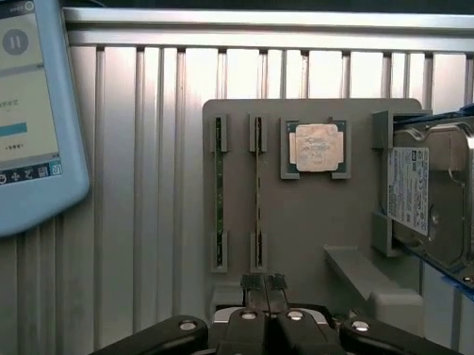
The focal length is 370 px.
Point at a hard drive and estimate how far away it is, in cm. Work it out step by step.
Position in the image: (449, 204)
Edges: (449, 276), (451, 114)
Span in the image = √((451 - 449)² + (276 - 114)²) = 162 px
True span ≈ 10.3 cm
Depth = focal length · true span / span in the image = 370 · 10.3 / 162 = 23.5 cm
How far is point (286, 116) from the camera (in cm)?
35.1
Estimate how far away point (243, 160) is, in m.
0.354
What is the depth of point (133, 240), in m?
0.364
